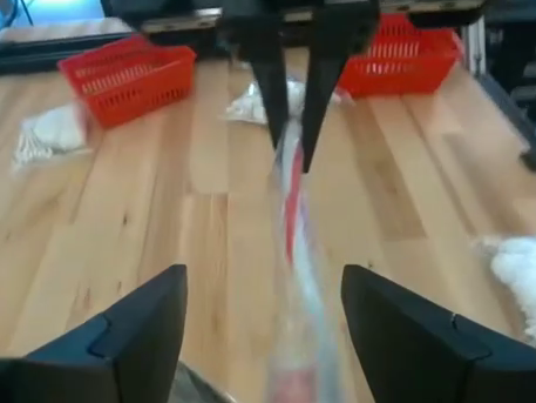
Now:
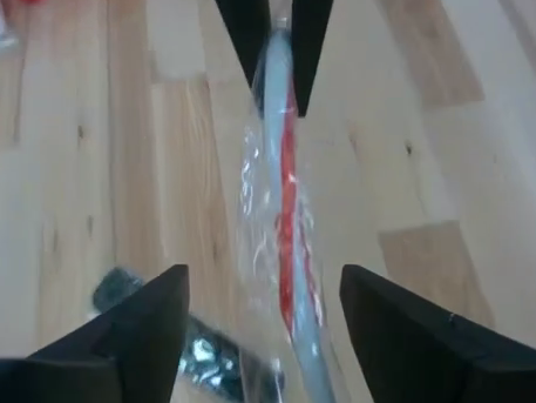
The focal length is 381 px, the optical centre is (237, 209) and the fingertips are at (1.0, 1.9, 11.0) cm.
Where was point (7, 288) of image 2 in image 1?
[39, 328]
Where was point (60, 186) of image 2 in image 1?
[100, 256]
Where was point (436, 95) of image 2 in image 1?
[393, 231]
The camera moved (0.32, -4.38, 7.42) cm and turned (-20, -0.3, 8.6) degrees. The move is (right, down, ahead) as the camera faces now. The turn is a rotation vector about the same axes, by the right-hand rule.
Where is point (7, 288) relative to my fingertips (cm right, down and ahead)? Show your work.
In image 1: (39, 328)
Lens distortion: small
Corrected for the turn = (39, 328) rotated by (20, 0.3, -8.6) degrees = (62, 218)
Shift in y = 218 − 288 = -70 px
Pixels from centre = 218 − 209 = 9 px
Depth = (focal length × move down − pixels from centre × move ahead) / shift = (381 × (-4.38) − 9 × 7.42) / (-70) = (-1668.78 − 66.78) / (-70) = -1735.56 / (-70) = 24.8 cm
Right of the camera ≈ -15.1 cm
Down from the camera ≈ 5.2 cm
Offset = (right, down, depth) − fingertips = (-15.1, 5.2, 24.8) − (1.0, 1.9, 11.0) = (-16.1, 3.3, 13.8) cm
If I closed now, would that point be between the fingertips? no
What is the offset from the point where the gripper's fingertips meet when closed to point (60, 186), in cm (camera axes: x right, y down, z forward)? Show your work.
In image 1: (100, 256)
Lens distortion: small
Corrected for the turn = (100, 256) rotated by (20, 0.3, -8.6) degrees = (100, 142)
Shift in y = 142 − 186 = -44 px
Pixels from centre = 142 − 209 = -67 px
Depth = (focal length × move down − pixels from centre × move ahead) / shift = (381 × (-4.38) − (-67) × 7.42) / (-44) = (-1668.78 − (-497.14)) / (-44) = -1171.64 / (-44) = 26.6 cm
Right of the camera = (x − centre x) × depth / focal length = (60 − 237) × 26.6 / 381 = -12.4 cm
Down from the camera = (y − centre y) × depth / focal length = (186 − 209) × 26.6 / 381 = -1.6 cm
Offset = (right, down, depth) − fingertips = (-12.4, -1.6, 26.6) − (1.0, 1.9, 11.0) = (-13.4, -3.5, 15.6) cm
If I closed now, would that point be between the fingertips? no
